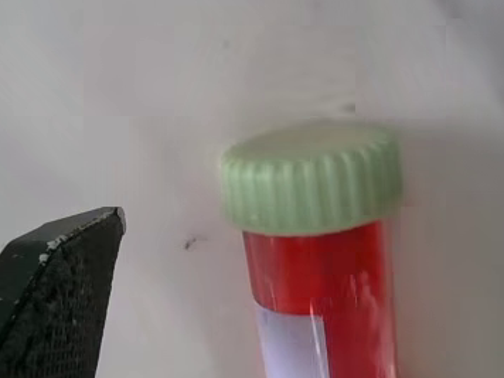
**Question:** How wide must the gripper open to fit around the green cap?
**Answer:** 3.5 cm

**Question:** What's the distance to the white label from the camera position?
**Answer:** 11.0 cm

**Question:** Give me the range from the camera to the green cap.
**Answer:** 9.8 cm

